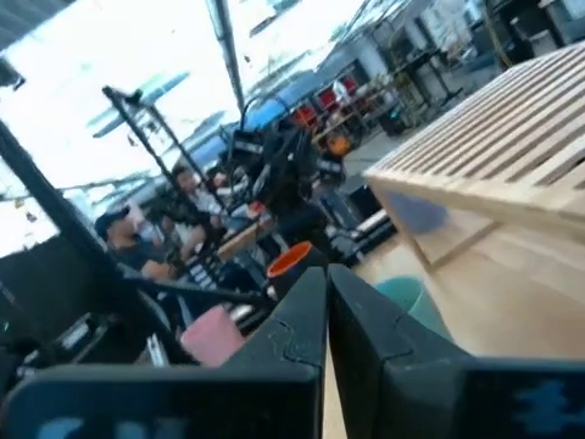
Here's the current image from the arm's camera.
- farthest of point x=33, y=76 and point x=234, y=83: point x=234, y=83
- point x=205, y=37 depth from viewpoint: 4.25 metres
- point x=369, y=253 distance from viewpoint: 0.76 metres
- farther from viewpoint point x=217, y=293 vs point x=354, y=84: point x=354, y=84
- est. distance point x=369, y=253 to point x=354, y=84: 4.67 metres
